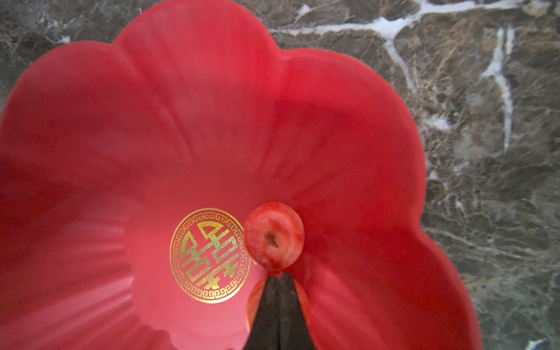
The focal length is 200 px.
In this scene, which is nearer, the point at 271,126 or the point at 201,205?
the point at 271,126

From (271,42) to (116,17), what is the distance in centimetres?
16.3

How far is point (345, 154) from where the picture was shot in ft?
0.32

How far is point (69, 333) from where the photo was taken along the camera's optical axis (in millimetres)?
124

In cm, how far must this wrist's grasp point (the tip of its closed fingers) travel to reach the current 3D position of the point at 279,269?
0.9

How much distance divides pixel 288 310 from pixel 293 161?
0.245 feet

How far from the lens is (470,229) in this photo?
0.12 m

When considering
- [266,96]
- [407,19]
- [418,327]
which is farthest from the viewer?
[407,19]

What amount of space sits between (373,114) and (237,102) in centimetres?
7.6

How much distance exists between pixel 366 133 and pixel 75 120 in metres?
0.17

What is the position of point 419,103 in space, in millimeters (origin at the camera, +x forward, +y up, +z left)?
(125, 42, -90)

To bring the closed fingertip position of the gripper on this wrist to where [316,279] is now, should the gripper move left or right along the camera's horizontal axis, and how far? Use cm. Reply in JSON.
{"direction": "right", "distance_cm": 2.2}

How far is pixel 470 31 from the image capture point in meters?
0.12

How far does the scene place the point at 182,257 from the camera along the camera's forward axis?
13.9cm

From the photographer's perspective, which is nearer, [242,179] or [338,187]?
[338,187]

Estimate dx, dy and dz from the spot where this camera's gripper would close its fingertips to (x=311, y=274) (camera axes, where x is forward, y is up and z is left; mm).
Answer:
(25, -7, -19)

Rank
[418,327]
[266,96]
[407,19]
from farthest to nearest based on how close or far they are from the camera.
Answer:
1. [407,19]
2. [266,96]
3. [418,327]

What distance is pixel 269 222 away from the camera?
102 mm

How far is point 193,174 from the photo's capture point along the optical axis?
0.14 metres

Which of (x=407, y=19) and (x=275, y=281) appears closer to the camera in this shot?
(x=275, y=281)

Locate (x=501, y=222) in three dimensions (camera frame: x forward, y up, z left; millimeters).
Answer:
(115, -27, -131)

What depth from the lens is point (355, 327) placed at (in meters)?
0.10

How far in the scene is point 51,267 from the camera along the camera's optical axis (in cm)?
12.4

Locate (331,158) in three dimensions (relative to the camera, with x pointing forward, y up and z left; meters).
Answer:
(0.104, 0.008, -0.028)

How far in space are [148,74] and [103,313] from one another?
0.15 meters

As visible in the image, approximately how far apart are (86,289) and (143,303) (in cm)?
3.7

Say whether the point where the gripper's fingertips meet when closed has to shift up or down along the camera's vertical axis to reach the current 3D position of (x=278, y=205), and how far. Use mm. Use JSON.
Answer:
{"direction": "up", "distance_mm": 34}
